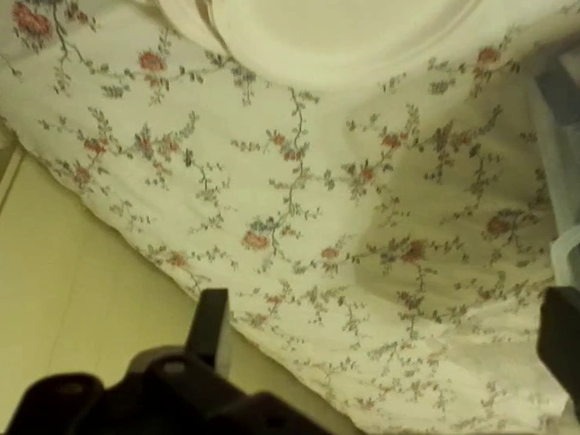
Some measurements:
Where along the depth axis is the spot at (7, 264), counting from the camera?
The depth is 64.3 centimetres.
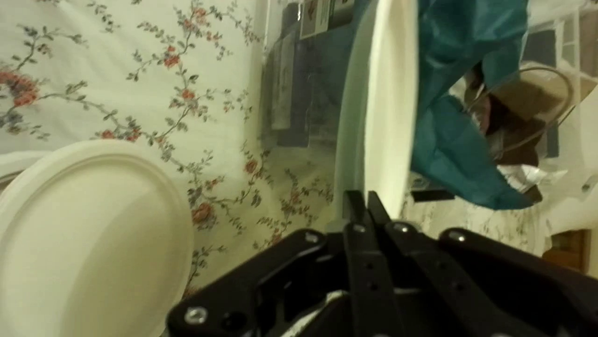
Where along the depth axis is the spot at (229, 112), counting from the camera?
The depth is 53.2 centimetres.
